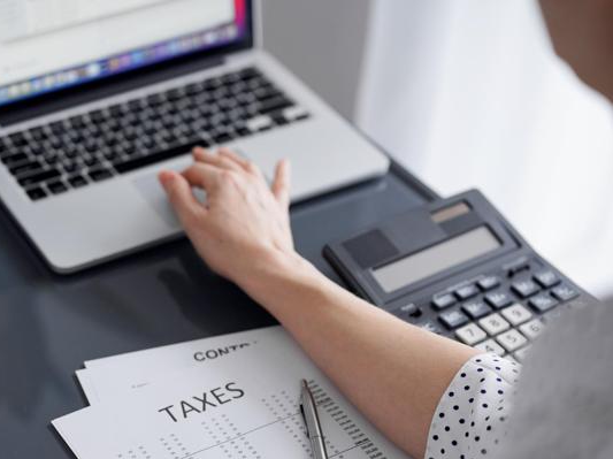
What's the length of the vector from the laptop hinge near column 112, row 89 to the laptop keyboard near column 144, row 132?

About 6 centimetres

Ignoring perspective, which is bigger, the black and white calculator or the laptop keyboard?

The laptop keyboard

